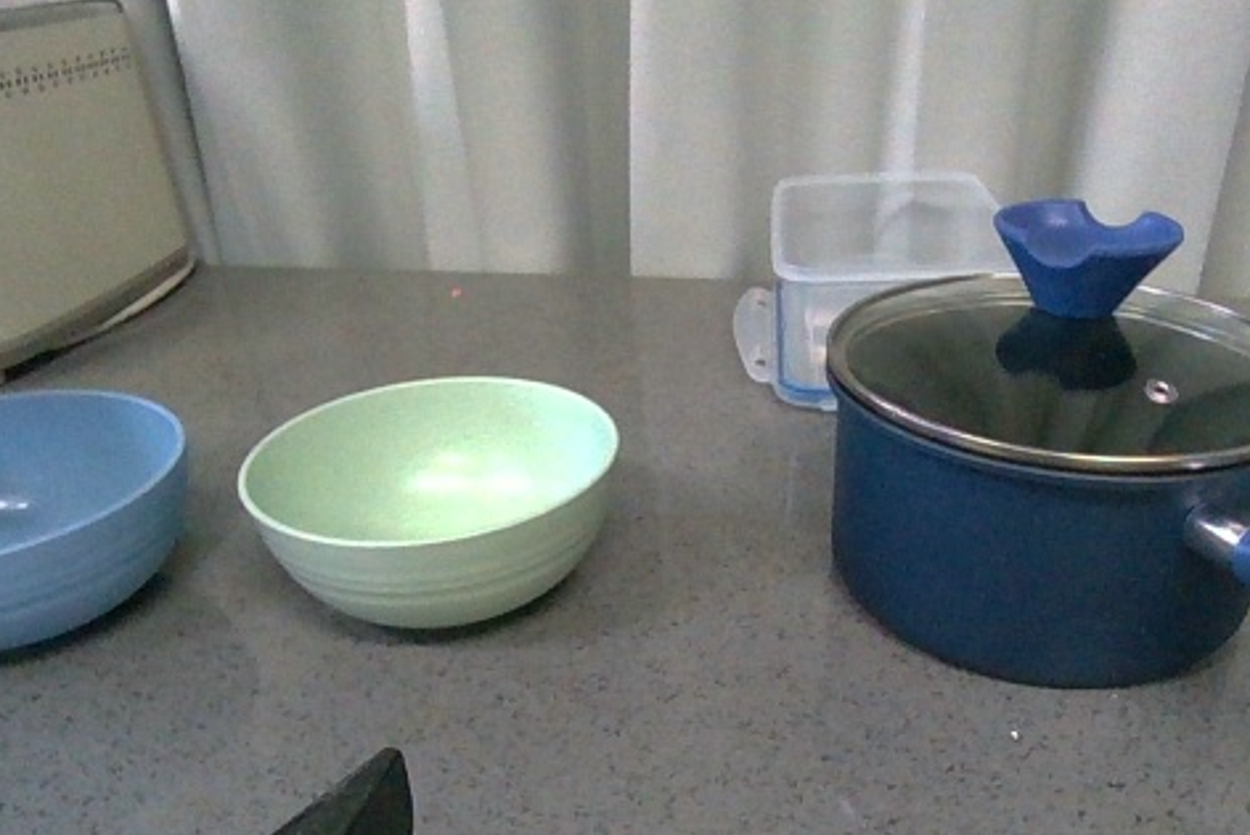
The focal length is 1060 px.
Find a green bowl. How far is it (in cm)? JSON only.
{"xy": [432, 497], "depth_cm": 42.7}
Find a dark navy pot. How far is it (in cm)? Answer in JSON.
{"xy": [1065, 481], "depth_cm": 29.9}
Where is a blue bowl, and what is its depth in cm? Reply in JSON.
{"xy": [22, 518], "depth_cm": 42.3}
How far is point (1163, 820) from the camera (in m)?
0.30
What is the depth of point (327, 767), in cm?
32.0
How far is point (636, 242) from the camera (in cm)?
72.9
